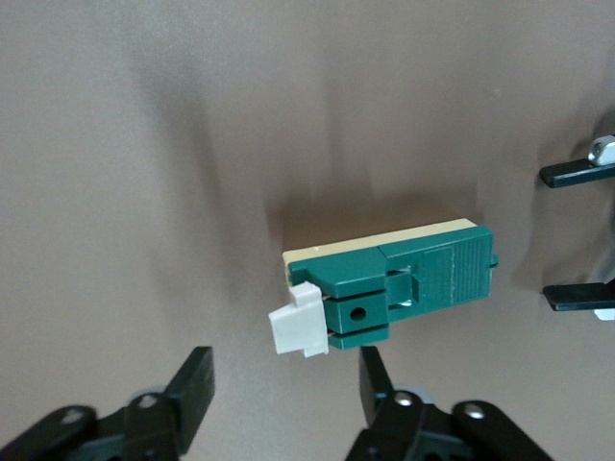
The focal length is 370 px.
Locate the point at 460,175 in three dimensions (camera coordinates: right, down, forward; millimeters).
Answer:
(92, -35, 225)

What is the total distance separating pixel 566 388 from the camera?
12.18 inches

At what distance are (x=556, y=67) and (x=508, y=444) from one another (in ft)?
0.70

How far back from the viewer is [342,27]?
186mm

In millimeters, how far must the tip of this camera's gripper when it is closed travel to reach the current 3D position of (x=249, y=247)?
76

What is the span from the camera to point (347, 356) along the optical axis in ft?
0.84

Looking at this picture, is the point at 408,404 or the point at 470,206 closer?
the point at 408,404

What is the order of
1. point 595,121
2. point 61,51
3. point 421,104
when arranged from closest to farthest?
1. point 61,51
2. point 421,104
3. point 595,121

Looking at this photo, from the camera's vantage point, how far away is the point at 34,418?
226 millimetres

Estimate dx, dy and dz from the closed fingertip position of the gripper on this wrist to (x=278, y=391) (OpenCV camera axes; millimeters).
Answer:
(-11, 49, 90)

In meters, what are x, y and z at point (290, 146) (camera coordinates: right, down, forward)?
(-0.010, -0.046, 0.200)

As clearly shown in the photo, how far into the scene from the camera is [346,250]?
0.21m

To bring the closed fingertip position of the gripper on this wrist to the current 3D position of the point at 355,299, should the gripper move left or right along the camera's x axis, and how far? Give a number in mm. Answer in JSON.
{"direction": "right", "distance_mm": 33}

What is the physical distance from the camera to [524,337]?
0.28 m

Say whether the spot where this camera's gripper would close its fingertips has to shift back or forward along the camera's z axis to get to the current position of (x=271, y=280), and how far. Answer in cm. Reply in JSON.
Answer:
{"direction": "forward", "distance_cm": 6.1}

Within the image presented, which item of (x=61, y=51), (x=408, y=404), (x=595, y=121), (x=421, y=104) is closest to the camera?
(x=408, y=404)

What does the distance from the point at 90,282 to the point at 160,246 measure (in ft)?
0.14

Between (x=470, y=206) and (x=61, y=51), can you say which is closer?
(x=61, y=51)

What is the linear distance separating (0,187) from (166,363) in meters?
0.13

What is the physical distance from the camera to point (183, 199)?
0.652ft

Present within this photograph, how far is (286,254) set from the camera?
0.712 feet

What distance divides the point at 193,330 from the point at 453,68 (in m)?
0.21

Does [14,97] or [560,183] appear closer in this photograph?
[14,97]

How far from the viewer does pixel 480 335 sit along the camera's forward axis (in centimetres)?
27.2

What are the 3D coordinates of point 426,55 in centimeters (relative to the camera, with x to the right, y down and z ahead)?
(6.2, -9.5, 19.8)

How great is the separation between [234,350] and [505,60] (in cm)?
23.5

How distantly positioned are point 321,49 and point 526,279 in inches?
8.21
